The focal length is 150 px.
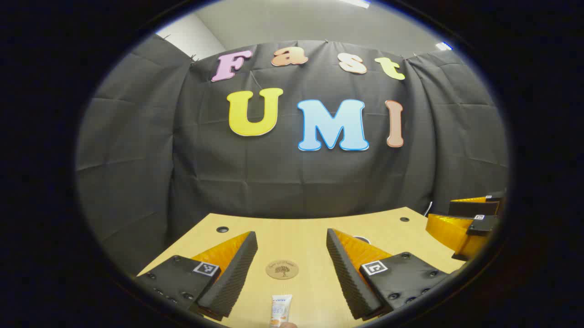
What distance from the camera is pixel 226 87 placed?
823mm

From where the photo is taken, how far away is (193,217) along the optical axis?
812 millimetres

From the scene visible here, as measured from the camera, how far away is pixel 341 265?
0.08 m

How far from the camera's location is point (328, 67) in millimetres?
774

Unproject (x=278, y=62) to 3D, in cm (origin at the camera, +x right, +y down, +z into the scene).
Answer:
(-9.2, -84.6, 76.4)

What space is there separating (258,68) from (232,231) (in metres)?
1.16

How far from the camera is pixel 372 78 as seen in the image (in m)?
0.70

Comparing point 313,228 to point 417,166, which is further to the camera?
point 417,166

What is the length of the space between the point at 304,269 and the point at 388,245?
34.4 cm

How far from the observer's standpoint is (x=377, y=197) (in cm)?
81.6

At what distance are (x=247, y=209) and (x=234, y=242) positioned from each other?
774 mm

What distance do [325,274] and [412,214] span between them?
683 mm

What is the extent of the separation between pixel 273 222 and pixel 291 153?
44.2cm

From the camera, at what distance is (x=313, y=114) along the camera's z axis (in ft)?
2.64

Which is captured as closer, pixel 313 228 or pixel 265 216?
pixel 313 228

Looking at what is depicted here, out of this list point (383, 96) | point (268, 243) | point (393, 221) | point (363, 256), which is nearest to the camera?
point (363, 256)

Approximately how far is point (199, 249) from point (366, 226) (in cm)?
72.7

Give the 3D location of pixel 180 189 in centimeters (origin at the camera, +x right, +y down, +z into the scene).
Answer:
(-79.2, 17.4, 81.1)

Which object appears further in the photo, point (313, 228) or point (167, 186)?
point (167, 186)

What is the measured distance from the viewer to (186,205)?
2.662 ft

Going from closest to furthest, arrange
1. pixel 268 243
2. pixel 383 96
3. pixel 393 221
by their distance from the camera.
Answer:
pixel 268 243 < pixel 393 221 < pixel 383 96

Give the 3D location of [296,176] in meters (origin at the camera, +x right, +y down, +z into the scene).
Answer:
(0.024, 0.050, 0.834)

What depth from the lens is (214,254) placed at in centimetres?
8.4
